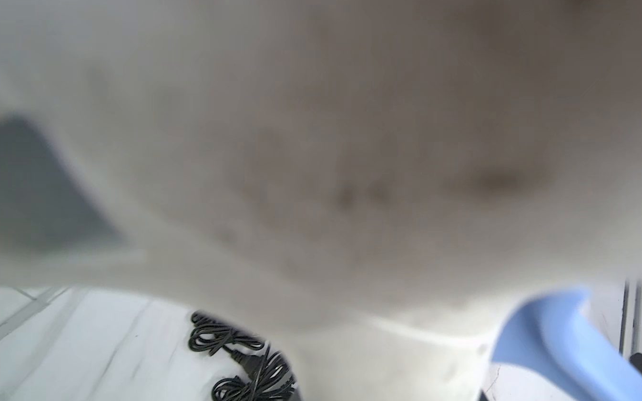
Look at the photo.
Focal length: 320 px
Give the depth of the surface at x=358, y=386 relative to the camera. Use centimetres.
around 6.2 cm
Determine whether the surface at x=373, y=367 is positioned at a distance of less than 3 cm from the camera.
no
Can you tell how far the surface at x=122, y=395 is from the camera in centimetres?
around 41.6 cm
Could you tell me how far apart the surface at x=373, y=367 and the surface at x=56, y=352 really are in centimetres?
around 52.3 cm
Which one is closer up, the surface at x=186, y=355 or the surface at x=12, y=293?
the surface at x=186, y=355
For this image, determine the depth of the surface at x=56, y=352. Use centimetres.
around 45.2 cm
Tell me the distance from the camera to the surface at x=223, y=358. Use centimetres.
around 42.8 cm
